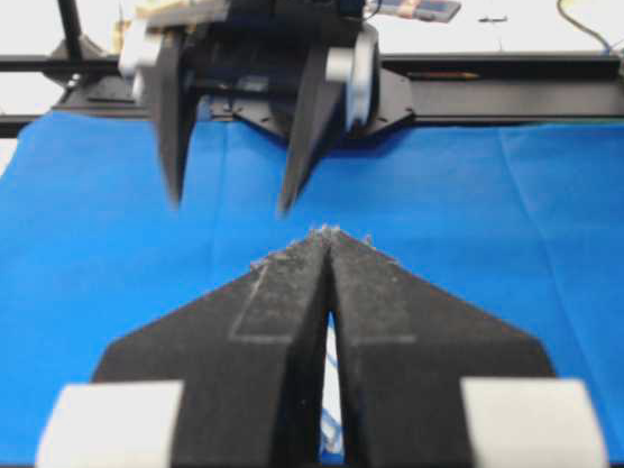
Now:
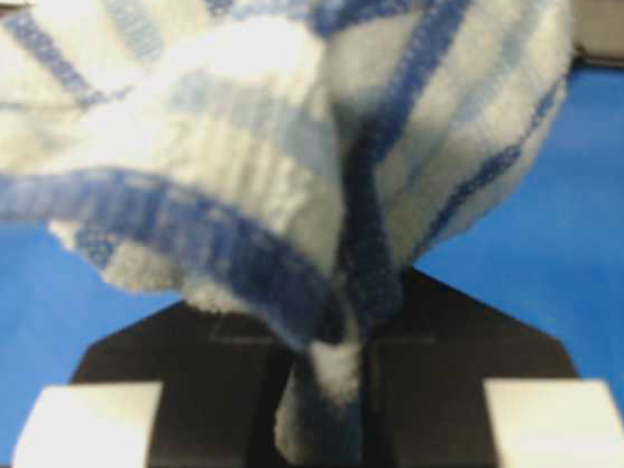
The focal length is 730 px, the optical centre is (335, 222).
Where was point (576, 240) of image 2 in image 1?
[407, 226]
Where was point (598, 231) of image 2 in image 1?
[423, 220]
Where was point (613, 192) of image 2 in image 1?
[435, 197]
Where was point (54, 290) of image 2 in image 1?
[15, 288]
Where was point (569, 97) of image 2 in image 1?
[405, 143]
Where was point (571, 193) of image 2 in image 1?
[405, 200]
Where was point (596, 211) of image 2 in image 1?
[422, 209]
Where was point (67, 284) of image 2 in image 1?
[26, 284]
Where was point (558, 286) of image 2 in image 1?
[394, 253]
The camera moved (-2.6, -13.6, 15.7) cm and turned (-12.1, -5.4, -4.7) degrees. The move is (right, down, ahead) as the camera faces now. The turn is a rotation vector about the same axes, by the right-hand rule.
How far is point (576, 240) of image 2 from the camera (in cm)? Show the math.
Match in image 1: (407, 226)
Lens distortion: small
Without the rotation = (407, 226) rotated by (12.1, 5.4, 4.7) degrees = (486, 78)
Parallax in y = 78 − 240 = -162 px
Pixels from centre = 78 − 222 = -144 px
Depth = (focal length × move down − pixels from centre × move ahead) ÷ parallax = (730 × (-13.6) − (-144) × 15.7) ÷ (-162) = (-9928 − (-2260.8)) ÷ (-162) = -7667.2 ÷ (-162) = 47.3 cm
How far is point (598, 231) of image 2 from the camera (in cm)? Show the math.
Match in image 1: (423, 220)
Lens distortion: small
Without the rotation = (423, 220) rotated by (12.1, 5.4, 4.7) degrees = (503, 73)
Parallax in y = 73 − 231 = -158 px
Pixels from centre = 73 − 222 = -149 px
Depth = (focal length × move down − pixels from centre × move ahead) ÷ parallax = (730 × (-13.6) − (-149) × 15.7) ÷ (-158) = (-9928 − (-2339.3)) ÷ (-158) = -7588.7 ÷ (-158) = 48.0 cm
